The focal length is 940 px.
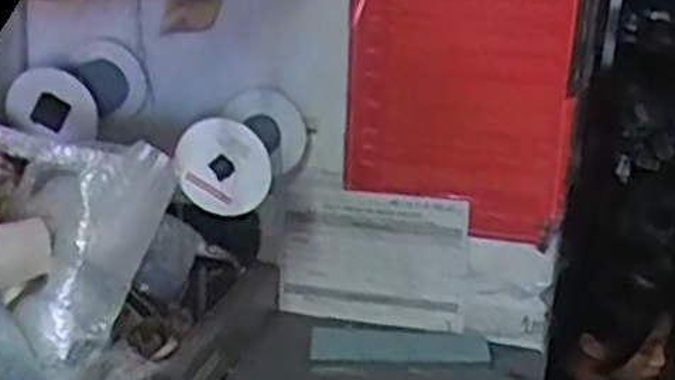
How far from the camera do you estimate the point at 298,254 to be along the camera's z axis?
138.5 centimetres

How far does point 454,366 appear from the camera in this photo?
50.40 inches

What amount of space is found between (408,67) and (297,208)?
0.280 metres

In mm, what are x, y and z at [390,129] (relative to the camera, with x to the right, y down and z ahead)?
(71, -81, 1254)

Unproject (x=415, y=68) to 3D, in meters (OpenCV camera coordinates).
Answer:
(0.100, -0.155, 1.200)

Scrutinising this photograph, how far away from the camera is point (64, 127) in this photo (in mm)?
1174

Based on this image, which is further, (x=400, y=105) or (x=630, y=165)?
(x=630, y=165)

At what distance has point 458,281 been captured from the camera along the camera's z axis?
51.97 inches

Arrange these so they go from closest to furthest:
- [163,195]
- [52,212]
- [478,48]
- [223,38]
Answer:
[52,212], [163,195], [478,48], [223,38]

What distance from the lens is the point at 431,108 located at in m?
1.223

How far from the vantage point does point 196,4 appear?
4.156 ft

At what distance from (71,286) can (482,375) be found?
59.2 cm

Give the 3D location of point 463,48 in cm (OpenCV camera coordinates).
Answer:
(15.6, -17.5, 116.6)

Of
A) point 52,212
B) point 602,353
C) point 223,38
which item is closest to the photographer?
point 52,212

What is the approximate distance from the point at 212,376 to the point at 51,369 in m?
0.312

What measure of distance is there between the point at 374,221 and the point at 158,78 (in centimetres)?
35.9

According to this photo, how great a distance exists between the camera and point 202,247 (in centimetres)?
136.8

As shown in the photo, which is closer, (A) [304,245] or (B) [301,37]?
(B) [301,37]

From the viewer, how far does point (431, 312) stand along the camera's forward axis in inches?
53.42

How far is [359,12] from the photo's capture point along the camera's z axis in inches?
46.74

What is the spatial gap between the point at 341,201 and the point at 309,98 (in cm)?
15.7

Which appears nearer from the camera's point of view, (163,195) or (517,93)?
(163,195)

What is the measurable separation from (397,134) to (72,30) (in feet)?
1.569
